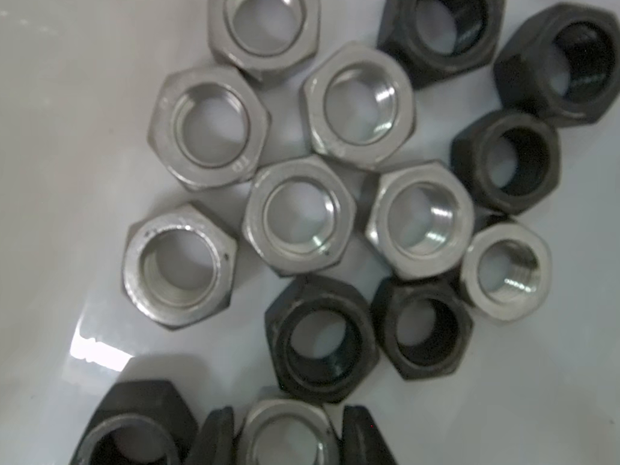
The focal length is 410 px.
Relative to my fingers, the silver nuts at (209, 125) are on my left.
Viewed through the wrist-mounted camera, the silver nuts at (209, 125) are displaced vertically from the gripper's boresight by 5.9 cm up.
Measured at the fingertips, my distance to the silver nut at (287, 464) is 1.2 cm.
